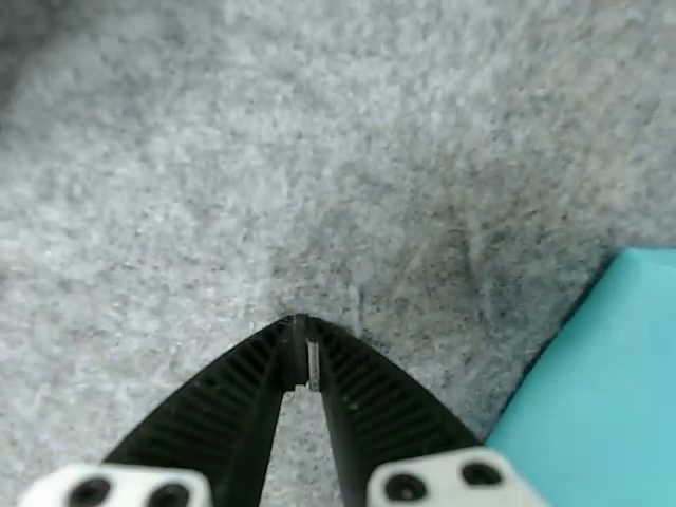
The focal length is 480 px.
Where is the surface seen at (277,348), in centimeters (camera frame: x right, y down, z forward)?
(-1.1, 2.3, 10.9)

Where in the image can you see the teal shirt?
(603, 402)

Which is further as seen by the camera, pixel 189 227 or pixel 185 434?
pixel 189 227

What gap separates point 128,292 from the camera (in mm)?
115

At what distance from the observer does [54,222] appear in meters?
0.11

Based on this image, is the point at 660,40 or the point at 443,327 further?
the point at 443,327

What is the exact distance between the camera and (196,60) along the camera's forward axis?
0.309 ft

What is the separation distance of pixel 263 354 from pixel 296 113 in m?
0.05

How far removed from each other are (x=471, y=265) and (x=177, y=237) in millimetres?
68

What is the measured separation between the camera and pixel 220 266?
0.11m

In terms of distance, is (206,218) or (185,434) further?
(206,218)

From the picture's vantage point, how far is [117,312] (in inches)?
4.59

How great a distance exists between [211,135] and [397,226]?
45mm

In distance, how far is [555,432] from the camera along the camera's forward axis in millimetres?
120

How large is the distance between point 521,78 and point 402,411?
0.225ft

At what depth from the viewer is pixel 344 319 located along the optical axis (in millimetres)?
117

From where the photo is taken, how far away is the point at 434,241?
0.359 ft

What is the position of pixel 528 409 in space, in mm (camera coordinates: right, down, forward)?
(51, 40, 121)
